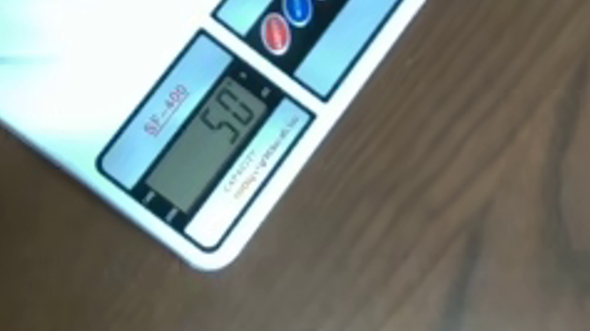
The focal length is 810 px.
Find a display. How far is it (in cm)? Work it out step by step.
Location: (227, 118)
Edges: (164, 199), (248, 90)
Span in the image = √((248 - 164)² + (199 - 90)²) = 138 px
Real span ≈ 5.2 cm
Distance = focal length · real span / span in the image = 810 · 5.2 / 138 = 30.5 cm
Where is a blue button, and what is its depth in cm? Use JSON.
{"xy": [295, 3], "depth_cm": 31.2}
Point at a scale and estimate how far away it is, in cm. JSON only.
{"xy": [173, 68], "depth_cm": 30.4}
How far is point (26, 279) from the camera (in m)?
0.310
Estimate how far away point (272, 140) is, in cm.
30.5
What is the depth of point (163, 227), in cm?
29.6
